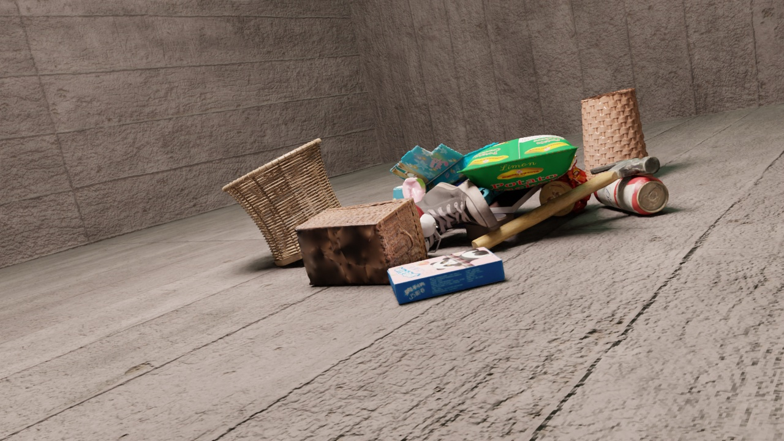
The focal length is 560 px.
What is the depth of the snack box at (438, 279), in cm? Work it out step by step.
Edge pixels: (391, 287), (502, 260)
Real size across the view ≈ 16.3 cm
Size in pixels = √((502 − 391)² + (287 − 260)²) = 114 px
Depth = focal length × real size ÷ size in pixels = 560 × 16.3 ÷ 114 = 80.1 cm
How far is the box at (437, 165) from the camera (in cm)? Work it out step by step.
Edge pixels: (390, 172), (496, 143)
Real size across the view ≈ 23.8 cm
Size in pixels = √((496 − 390)² + (172 − 143)²) = 110 px
Depth = focal length × real size ÷ size in pixels = 560 × 23.8 ÷ 110 = 121.2 cm
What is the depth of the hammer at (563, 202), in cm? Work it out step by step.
Edge pixels: (472, 241), (657, 158)
Real size across the view ≈ 34.9 cm
Size in pixels = √((657 − 472)² + (241 − 158)²) = 203 px
Depth = focal length × real size ÷ size in pixels = 560 × 34.9 ÷ 203 = 96.3 cm
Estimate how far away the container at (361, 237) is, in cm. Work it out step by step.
Edge pixels: (301, 253), (423, 237)
Real size across the view ≈ 20.7 cm
Size in pixels = √((423 − 301)² + (253 − 237)²) = 123 px
Depth = focal length × real size ÷ size in pixels = 560 × 20.7 ÷ 123 = 94.2 cm
